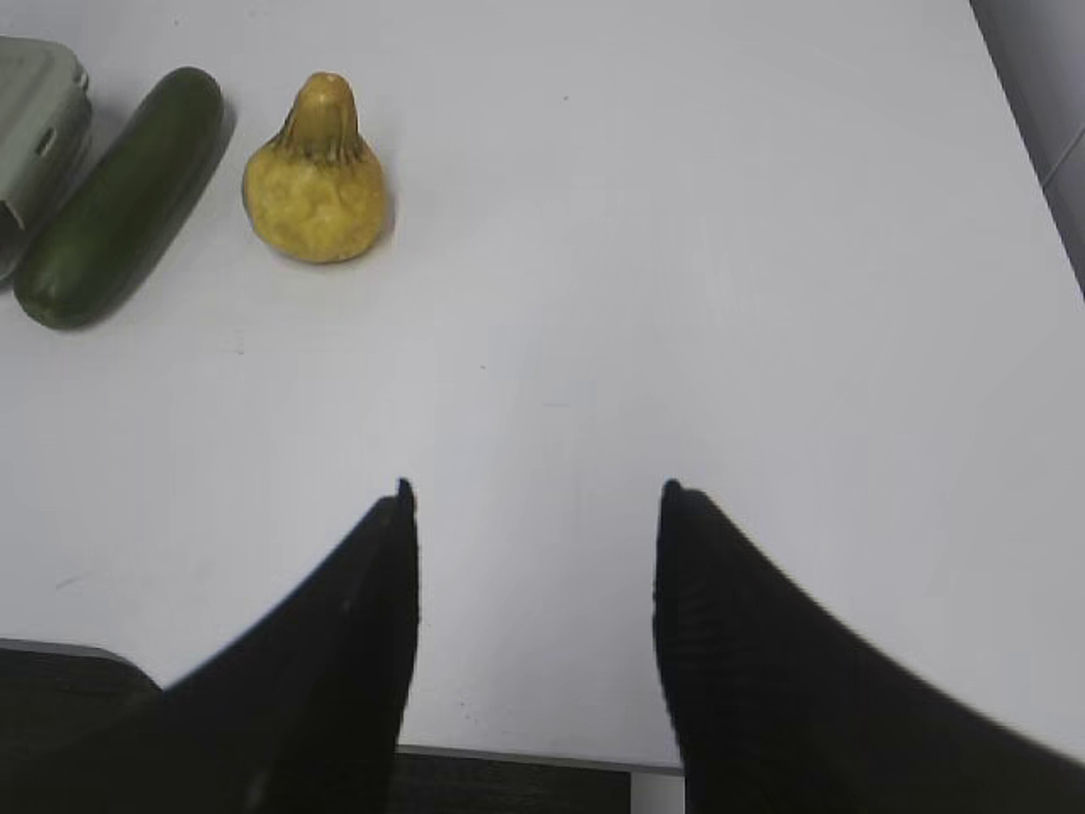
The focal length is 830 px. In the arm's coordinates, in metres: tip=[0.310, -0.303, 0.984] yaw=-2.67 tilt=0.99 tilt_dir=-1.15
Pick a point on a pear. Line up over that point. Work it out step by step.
Pear: at (317, 172)
Going straight down, the gripper lands at: (489, 765)
Offset right in the picture ≈ -0.085 m
Offset up in the picture ≈ 0.243 m
Picture right, in the arm's axes = (cos(yaw), sin(yaw)) = (cos(-2.67), sin(-2.67)) = (-0.891, -0.454)
Picture up, in the arm's axes = (-sin(yaw), cos(yaw)) = (0.454, -0.891)
Move = offset right × picture right + offset up × picture up = -0.085 × (-0.891, -0.454) + 0.243 × (0.454, -0.891) = (0.186, -0.178) m
New position = tip + move = (0.310, -0.303) + (0.186, -0.178) = (0.496, -0.481) m
Length of the move = √(0.186² + (-0.178)²) = 0.257 m
Already lined up (within 0.02 m)? 0.257 ≥ 0.02, so no
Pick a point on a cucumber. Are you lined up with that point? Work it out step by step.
Cucumber: at (121, 202)
Going straight down, the gripper lands at: (489, 765)
Offset right in the picture ≈ -0.178 m
Offset up in the picture ≈ 0.241 m
Picture right, in the arm's axes = (cos(yaw), sin(yaw)) = (cos(-2.67), sin(-2.67)) = (-0.891, -0.454)
Picture up, in the arm's axes = (-sin(yaw), cos(yaw)) = (0.454, -0.891)
Move = offset right × picture right + offset up × picture up = -0.178 × (-0.891, -0.454) + 0.241 × (0.454, -0.891) = (0.268, -0.134) m
New position = tip + move = (0.310, -0.303) + (0.268, -0.134) = (0.578, -0.437) m
Length of the move = √(0.268² + (-0.134)²) = 0.300 m
Lined up (within 0.02 m)? 0.300 ≥ 0.02, so no
